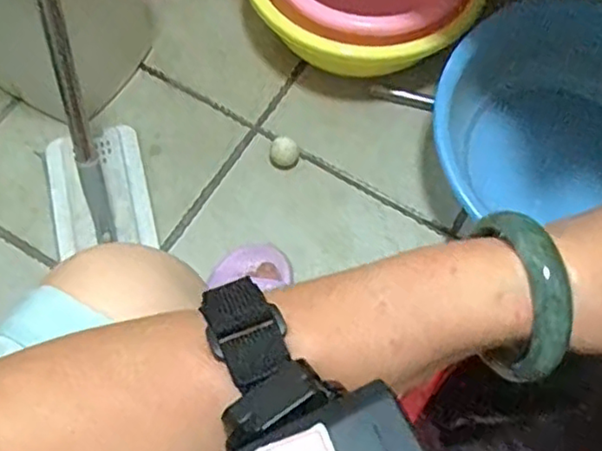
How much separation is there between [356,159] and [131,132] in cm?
30.3

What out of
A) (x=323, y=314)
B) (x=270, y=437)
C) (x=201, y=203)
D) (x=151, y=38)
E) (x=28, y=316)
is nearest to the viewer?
(x=270, y=437)

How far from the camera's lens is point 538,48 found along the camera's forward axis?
0.848 metres

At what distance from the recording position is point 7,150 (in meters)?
0.856

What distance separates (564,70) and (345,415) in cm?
78.1

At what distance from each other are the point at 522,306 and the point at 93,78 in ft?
2.411

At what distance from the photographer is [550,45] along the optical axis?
2.778ft

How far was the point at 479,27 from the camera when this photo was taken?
83.2cm

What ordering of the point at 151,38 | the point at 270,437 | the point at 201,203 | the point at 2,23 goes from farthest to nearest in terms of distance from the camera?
the point at 151,38 > the point at 201,203 > the point at 2,23 > the point at 270,437

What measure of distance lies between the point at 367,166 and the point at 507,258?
63.4 cm

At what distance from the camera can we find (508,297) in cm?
23.5

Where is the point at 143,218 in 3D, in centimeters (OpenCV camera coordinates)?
(-19.7, -0.8, 80.9)

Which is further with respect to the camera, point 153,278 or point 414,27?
point 414,27

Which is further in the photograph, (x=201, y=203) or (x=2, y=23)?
(x=201, y=203)

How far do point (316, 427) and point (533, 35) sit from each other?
0.775 meters

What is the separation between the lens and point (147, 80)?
0.909 m

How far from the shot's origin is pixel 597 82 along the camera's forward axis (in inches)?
33.84

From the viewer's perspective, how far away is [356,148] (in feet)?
2.847

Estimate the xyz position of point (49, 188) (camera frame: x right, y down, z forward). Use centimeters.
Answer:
(-32.4, -4.8, 83.3)

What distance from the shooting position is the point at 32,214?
0.832 m

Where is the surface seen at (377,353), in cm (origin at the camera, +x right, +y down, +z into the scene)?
(2.7, 4.6, 23.1)

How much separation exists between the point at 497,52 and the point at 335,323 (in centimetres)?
71.5

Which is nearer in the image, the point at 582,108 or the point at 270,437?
the point at 270,437
